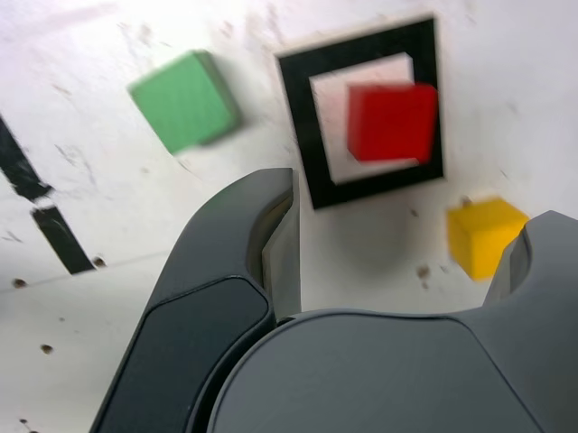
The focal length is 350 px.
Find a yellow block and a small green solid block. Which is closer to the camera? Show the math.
Yellow block: pixel (482, 227), depth ≈ 23.0 cm
Small green solid block: pixel (185, 101), depth ≈ 17.9 cm
Depths: 17.9 < 23.0
Answer: small green solid block
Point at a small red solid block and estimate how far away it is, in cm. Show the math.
Location: (392, 117)
Opposite edges: (391, 159), (393, 86)
Size in the image = sqrt((393 - 391)^2 + (159 - 86)^2) = 73 px
True size ≈ 3.8 cm
Depth = focal length * true size / size in the image = 350 * 3.8 / 73 = 18.2 cm
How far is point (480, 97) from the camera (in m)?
0.223
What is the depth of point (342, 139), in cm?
23.0
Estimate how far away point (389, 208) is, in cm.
25.4
